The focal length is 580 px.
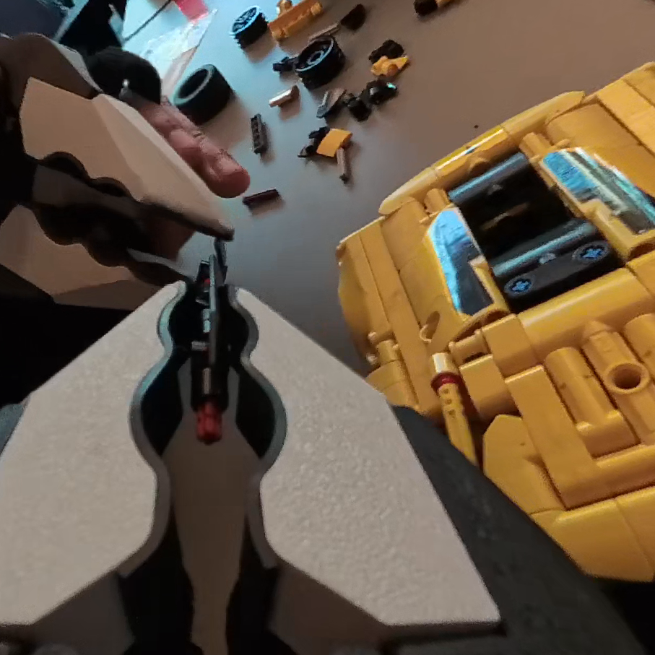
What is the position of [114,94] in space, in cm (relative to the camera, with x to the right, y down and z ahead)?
(-7.6, -8.1, 19.5)

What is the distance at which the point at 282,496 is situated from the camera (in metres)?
0.078

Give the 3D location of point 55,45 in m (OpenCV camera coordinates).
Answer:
(-0.091, -0.093, 0.182)

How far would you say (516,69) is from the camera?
301 millimetres

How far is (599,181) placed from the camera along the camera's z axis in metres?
0.168

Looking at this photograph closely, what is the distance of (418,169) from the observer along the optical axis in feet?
0.979

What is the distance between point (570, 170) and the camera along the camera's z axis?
177 millimetres

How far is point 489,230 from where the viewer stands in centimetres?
19.0

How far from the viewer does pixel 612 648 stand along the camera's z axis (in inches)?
2.63

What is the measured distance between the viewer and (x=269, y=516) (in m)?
0.075

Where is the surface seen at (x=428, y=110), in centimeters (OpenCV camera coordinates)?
(4.6, -11.1, 31.9)

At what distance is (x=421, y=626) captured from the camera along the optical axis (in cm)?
6.5
